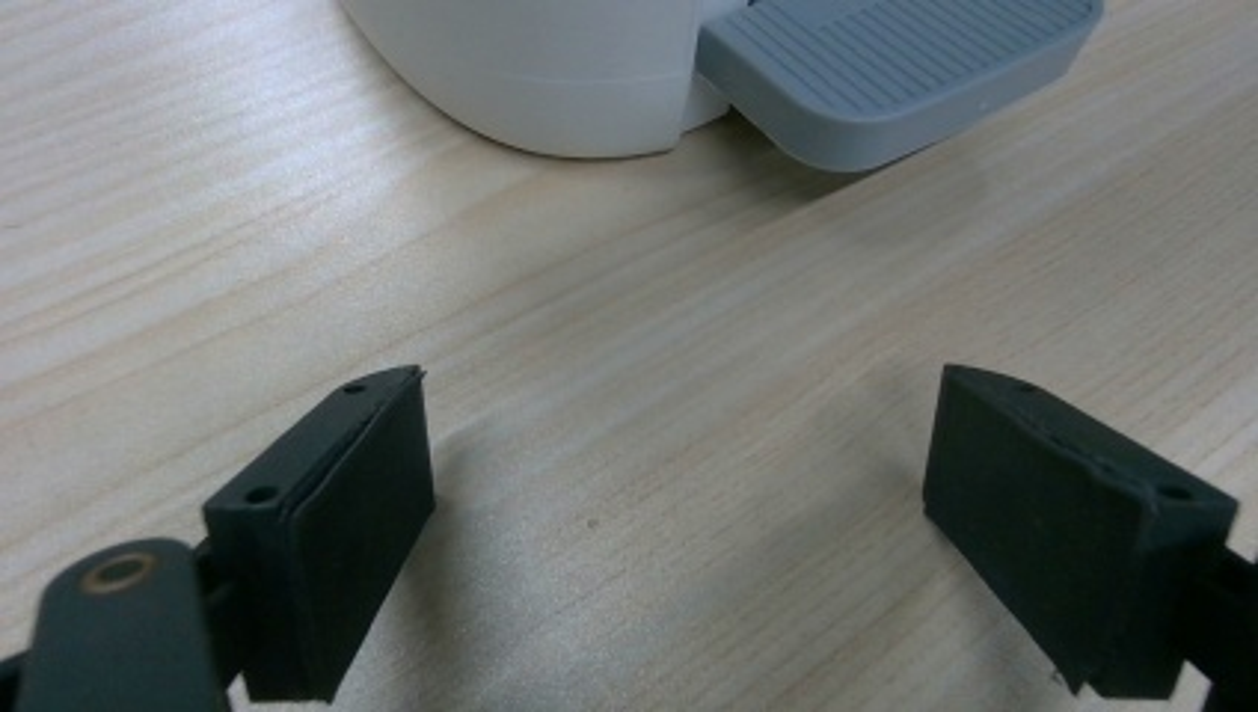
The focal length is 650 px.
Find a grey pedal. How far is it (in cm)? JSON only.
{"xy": [906, 69], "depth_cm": 11.0}
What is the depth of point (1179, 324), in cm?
12.6
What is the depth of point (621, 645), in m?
0.095
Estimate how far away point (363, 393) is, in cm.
8.1
